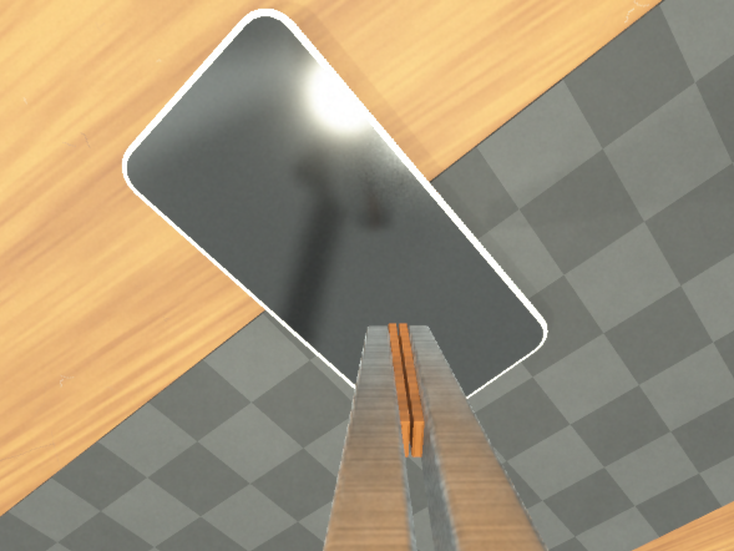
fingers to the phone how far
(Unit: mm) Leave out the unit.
59
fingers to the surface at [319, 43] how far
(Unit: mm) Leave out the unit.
96
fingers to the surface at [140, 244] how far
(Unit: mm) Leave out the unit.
109
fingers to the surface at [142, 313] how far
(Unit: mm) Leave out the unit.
115
